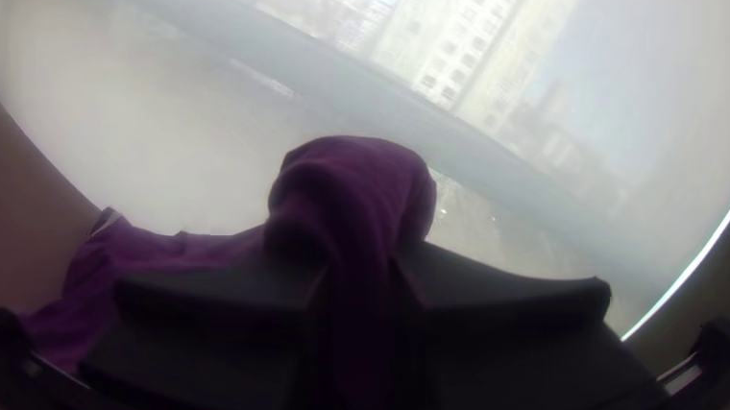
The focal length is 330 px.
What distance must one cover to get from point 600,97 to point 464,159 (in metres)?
0.192

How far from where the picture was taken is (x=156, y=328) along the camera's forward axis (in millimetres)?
38

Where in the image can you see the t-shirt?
[353,183]

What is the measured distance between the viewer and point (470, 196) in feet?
1.305

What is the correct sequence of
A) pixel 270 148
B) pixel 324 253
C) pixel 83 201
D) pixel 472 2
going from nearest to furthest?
pixel 324 253 → pixel 83 201 → pixel 472 2 → pixel 270 148

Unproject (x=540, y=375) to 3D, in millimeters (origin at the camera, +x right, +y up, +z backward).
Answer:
(22, -23, -35)

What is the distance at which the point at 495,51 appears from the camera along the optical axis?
31.1 centimetres

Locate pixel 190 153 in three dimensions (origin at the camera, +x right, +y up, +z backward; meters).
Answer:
(-0.207, 0.055, -0.350)

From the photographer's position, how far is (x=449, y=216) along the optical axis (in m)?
0.381

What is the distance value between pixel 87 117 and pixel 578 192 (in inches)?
25.87

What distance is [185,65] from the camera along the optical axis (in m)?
0.351

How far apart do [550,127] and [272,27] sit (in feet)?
1.167

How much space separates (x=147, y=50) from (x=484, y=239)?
0.509 metres

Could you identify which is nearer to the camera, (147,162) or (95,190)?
(95,190)

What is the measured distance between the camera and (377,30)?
0.324 metres

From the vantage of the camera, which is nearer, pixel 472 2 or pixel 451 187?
pixel 472 2

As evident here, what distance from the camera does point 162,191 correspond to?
1.028 feet

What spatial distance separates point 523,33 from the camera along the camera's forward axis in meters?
0.293
